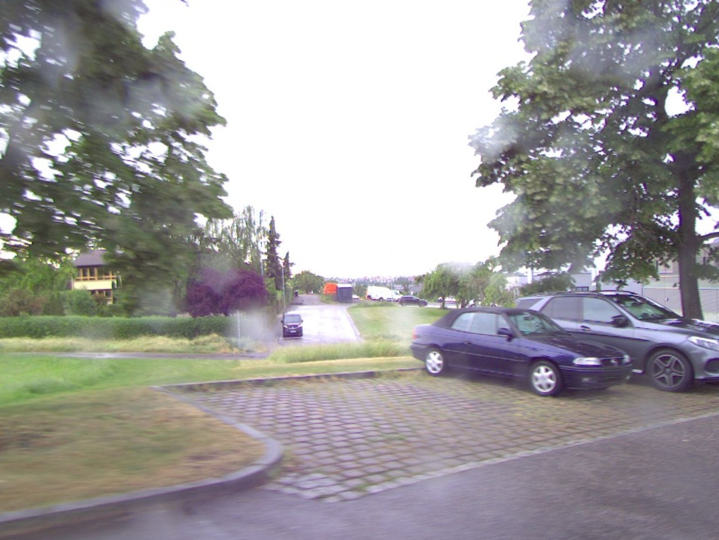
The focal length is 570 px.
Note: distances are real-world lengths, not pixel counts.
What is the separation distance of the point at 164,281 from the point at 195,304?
3936 cm

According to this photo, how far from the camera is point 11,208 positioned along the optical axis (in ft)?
15.1

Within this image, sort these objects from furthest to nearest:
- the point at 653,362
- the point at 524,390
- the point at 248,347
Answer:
1. the point at 248,347
2. the point at 653,362
3. the point at 524,390

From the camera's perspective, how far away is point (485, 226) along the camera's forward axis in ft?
47.5

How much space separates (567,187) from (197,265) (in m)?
41.2

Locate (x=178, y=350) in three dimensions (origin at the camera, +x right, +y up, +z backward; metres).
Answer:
(-12.41, -5.26, -37.86)

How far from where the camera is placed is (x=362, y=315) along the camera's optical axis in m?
66.2

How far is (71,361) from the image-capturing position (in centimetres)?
2863

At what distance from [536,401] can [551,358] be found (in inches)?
39.8

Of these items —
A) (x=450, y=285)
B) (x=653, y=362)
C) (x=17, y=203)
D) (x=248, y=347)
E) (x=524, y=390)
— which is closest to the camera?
(x=17, y=203)

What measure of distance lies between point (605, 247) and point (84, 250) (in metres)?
11.4

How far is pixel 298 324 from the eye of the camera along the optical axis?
48057mm

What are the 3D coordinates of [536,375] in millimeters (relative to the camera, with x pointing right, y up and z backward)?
(2900, -1675, -9548)

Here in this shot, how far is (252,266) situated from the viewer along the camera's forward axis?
5279 centimetres

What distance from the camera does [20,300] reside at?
152 feet

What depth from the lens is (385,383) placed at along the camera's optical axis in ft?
33.3

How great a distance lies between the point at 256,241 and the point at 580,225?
152ft

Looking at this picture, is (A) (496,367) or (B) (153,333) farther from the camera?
(B) (153,333)

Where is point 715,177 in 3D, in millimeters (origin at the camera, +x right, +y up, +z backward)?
(5827, 1436, -9949)

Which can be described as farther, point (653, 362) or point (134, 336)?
point (134, 336)

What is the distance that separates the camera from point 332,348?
908 inches

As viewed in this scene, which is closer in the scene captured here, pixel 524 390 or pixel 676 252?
pixel 524 390

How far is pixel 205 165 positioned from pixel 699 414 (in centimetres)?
795
